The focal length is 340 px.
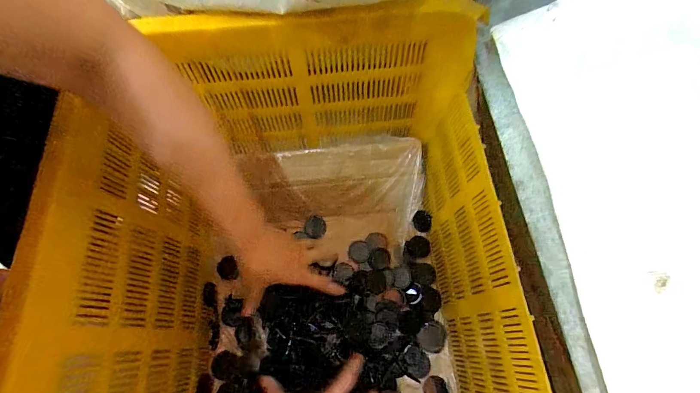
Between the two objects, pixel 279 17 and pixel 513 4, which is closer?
pixel 279 17

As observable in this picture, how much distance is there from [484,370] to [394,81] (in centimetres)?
36.5

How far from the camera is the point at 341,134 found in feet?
1.690

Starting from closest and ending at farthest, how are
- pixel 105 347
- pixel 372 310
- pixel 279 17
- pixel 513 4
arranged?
1. pixel 105 347
2. pixel 279 17
3. pixel 513 4
4. pixel 372 310

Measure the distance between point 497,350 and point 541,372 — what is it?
6.0 centimetres

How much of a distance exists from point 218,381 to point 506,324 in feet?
1.206

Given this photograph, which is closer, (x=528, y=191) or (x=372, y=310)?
(x=528, y=191)

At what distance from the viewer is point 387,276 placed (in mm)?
522

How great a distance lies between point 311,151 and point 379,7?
0.216 metres

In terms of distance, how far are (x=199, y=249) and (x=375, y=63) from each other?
348 millimetres

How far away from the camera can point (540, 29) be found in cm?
34.4

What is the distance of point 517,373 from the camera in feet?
1.102

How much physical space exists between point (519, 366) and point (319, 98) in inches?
14.95

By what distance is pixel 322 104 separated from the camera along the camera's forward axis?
0.464 metres

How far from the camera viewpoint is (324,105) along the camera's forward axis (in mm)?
467

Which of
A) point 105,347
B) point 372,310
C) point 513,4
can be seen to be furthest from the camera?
point 372,310

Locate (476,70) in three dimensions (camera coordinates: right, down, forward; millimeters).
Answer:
(147, -147, 399)

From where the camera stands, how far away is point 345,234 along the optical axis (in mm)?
551

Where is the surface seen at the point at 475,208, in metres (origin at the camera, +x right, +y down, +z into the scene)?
(0.148, 0.014, 0.405)

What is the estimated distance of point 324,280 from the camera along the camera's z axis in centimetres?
44.8

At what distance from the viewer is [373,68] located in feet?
1.368

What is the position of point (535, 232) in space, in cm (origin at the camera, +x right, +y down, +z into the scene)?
(17.4, 3.4, 32.2)

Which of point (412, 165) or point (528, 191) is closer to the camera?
point (528, 191)
